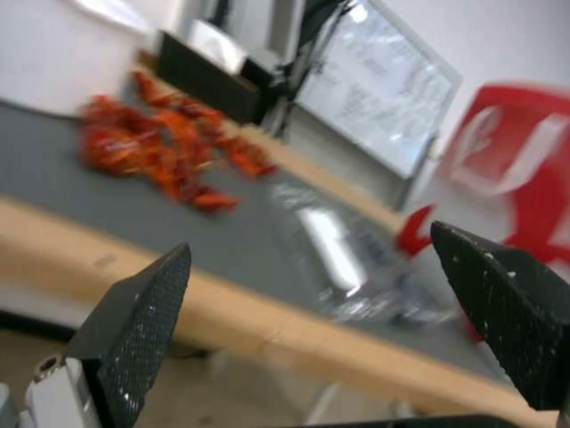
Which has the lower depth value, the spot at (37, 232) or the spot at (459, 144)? the spot at (37, 232)
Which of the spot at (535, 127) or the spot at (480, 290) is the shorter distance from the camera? the spot at (480, 290)
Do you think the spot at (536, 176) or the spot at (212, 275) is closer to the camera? the spot at (212, 275)
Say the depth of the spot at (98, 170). 250 mm
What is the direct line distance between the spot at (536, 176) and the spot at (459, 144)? 128 mm
